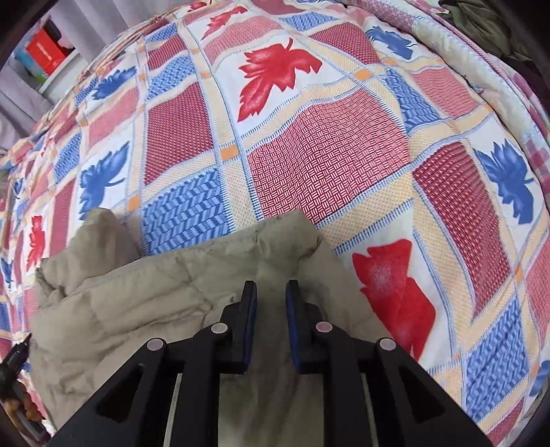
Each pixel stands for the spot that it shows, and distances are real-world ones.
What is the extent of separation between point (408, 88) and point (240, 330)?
272mm

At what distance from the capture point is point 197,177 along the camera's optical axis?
19.5 centimetres

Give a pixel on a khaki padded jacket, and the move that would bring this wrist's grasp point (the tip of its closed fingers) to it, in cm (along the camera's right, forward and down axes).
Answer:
(137, 295), offset (-8.7, -1.5, 0.3)

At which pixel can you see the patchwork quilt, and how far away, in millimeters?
(327, 161), 157 millimeters

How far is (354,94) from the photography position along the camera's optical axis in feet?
0.527

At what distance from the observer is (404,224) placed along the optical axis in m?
0.127

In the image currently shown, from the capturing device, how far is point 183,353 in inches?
2.59

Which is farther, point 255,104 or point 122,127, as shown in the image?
point 122,127

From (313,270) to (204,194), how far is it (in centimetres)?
12.2

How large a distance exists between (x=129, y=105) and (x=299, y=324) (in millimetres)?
427

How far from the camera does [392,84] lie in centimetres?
15.4

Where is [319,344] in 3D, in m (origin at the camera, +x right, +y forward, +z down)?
(0.019, 0.071, 0.041)

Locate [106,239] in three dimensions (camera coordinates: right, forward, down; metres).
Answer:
(-0.133, 0.135, 0.003)

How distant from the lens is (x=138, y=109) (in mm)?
259

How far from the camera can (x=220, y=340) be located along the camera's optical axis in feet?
0.233

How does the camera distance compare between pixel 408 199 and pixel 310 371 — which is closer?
pixel 310 371

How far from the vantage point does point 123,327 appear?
0.113 metres

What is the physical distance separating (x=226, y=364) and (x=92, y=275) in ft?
0.431

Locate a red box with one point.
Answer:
(45,51)

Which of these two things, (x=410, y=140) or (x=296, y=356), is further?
(x=410, y=140)
